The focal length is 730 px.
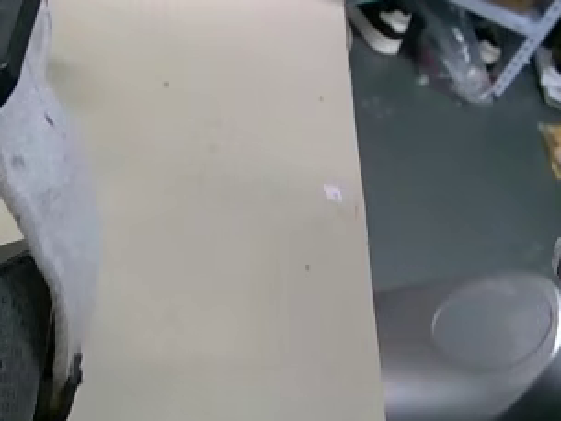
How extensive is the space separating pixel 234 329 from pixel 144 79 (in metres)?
0.07

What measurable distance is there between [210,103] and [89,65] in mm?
31

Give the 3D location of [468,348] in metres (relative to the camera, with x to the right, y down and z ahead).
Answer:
(0.088, 0.065, 0.346)

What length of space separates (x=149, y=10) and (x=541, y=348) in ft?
0.77

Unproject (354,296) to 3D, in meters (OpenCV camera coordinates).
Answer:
(0.016, 0.019, 0.159)

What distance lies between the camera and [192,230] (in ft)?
0.50

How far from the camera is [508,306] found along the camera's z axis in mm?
352

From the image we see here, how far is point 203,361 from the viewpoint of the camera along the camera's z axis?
0.435 feet

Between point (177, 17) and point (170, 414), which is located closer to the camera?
point (170, 414)

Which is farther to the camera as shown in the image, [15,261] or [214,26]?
[214,26]

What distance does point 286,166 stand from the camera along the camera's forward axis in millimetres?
180

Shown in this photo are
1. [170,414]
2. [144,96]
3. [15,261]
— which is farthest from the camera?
[144,96]

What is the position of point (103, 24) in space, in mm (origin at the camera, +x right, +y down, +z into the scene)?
(-46, -49, 187)

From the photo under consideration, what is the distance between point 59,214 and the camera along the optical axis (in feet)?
0.28

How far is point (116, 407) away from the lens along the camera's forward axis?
0.391ft

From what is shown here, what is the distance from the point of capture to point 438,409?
13.26 inches

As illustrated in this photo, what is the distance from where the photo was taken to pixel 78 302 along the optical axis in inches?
3.71

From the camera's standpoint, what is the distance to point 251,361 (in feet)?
0.45

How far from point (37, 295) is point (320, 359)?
0.233 feet

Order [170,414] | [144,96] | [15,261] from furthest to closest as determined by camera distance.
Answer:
[144,96] > [170,414] > [15,261]

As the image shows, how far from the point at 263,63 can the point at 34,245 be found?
5.43 inches

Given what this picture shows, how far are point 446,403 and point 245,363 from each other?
8.81 inches
